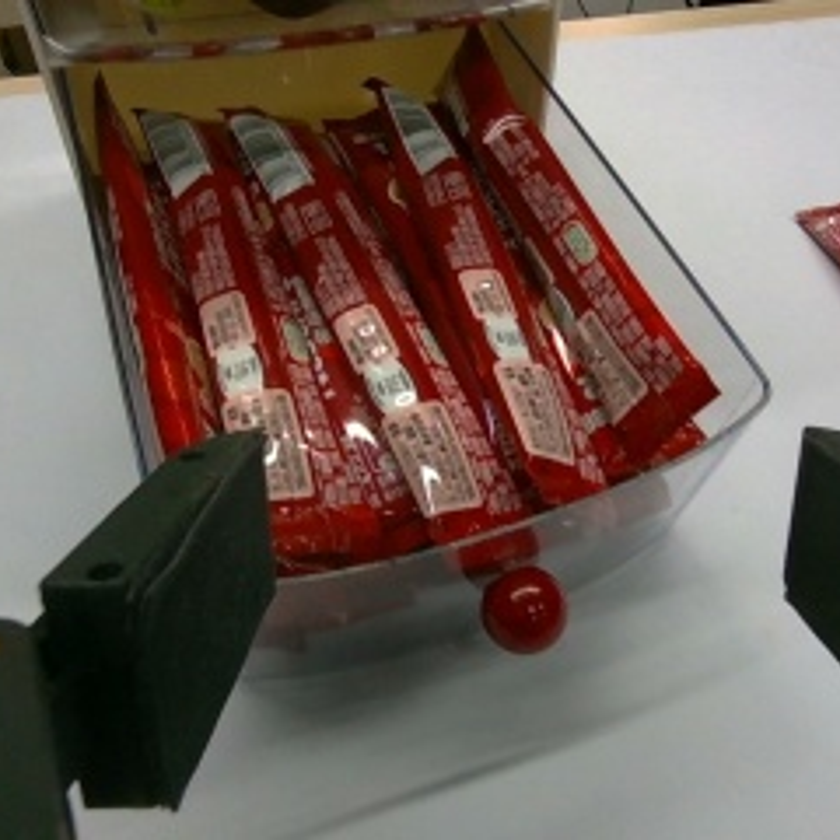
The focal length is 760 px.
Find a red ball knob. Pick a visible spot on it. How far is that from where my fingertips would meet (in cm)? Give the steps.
Where the fingertips would meet: pixel (537, 470), depth ~ 11.4 cm
Red ball knob: pixel (519, 596), depth ~ 14.9 cm
Forward = object depth - fingertip depth = 14.9 - 11.4 = 3.5 cm
Right of the fingertips ~ 0.0 cm
Down from the fingertips ~ 2.7 cm
Total distance = sqrt(forward**2 + right**2 + down**2) = sqrt(3.5**2 + 0.0**2 + 2.7**2) = 4.4 cm
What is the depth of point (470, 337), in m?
0.172
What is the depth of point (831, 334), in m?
0.265
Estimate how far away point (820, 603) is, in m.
0.091
